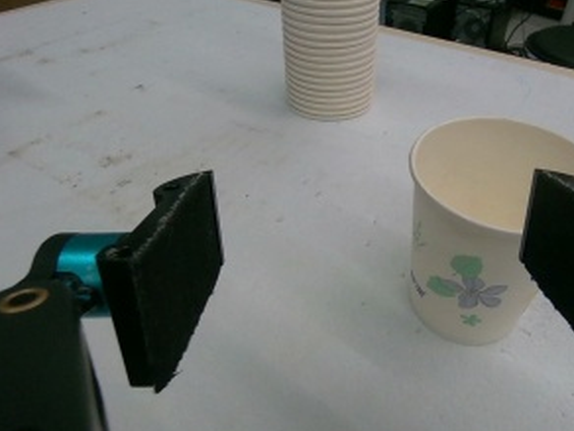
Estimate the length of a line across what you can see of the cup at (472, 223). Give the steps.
Real size ≈ 9.4 cm
Opposite edges: (417, 312), (533, 127)
Apparent size = √((533 − 417)² + (312 − 127)²) = 218 px
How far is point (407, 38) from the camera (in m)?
0.472
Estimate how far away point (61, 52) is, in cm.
43.5
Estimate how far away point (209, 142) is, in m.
0.313
